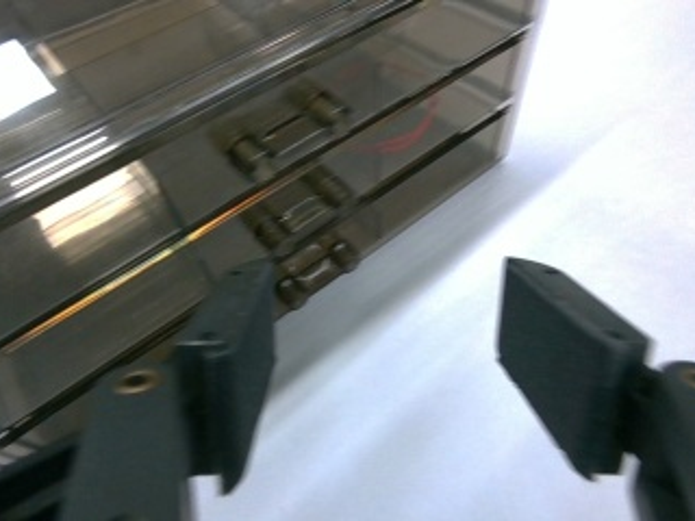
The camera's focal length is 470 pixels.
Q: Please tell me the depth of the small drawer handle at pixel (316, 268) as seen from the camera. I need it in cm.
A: I'd say 18.3 cm.
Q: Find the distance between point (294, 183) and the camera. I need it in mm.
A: The camera is 150 mm from point (294, 183).
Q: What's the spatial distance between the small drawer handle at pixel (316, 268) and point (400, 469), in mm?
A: It comes to 78 mm.
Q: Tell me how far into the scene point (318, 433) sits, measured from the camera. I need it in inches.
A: It's roughly 6.5 in from the lens.
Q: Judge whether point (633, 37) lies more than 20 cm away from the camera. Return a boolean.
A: true
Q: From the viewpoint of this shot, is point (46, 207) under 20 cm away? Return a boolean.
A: true
